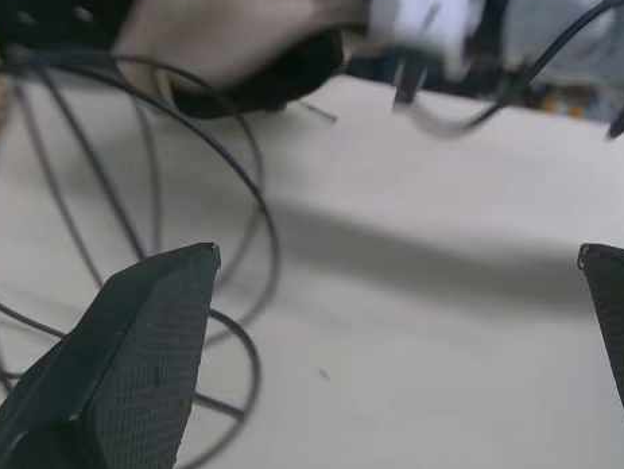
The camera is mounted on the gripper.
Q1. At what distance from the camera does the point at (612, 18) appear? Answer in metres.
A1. 0.289 metres.

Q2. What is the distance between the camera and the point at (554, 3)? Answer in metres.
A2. 0.295 metres.

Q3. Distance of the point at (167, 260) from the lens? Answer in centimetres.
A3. 8.9 centimetres.

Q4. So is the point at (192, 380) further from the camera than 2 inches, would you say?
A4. Yes.

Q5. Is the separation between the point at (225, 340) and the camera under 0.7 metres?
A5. Yes.

